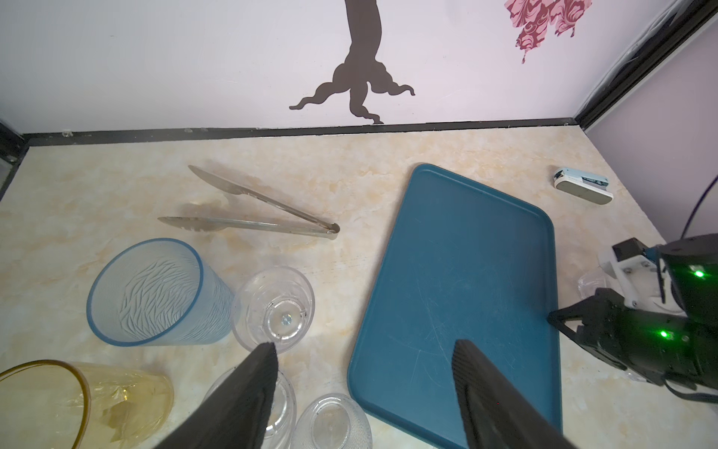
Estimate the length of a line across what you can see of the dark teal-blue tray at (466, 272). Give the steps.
True size ≈ 28.1 cm
Edges: (373, 286), (559, 346)
Size in pixels = √((559 − 373)² + (346 − 286)²) = 195 px
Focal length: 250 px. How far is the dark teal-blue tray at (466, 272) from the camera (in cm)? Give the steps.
Distance from the camera = focal length × true size / size in pixels = 250 × 28.1 / 195 = 36.0 cm
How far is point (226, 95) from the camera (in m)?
0.43
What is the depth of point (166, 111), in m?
0.43
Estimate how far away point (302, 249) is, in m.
0.38
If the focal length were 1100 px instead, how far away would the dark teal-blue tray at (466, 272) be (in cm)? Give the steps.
Distance from the camera = focal length × true size / size in pixels = 1100 × 28.1 / 195 = 158.5 cm
